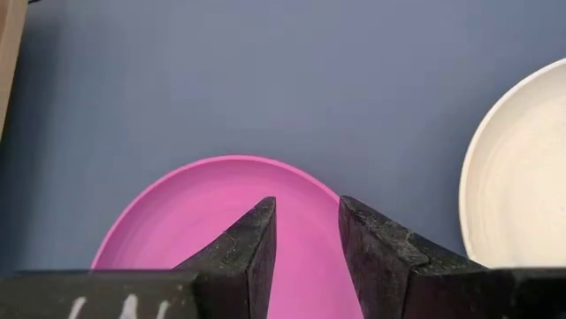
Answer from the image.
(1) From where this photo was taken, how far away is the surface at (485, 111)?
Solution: about 7.3 in
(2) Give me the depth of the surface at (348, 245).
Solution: about 3.7 in
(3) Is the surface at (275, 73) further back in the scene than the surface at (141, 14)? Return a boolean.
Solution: false
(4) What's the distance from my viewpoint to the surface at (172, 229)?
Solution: about 8.0 in
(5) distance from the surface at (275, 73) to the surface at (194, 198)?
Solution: about 4.4 in
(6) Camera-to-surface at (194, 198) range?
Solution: about 8.1 in
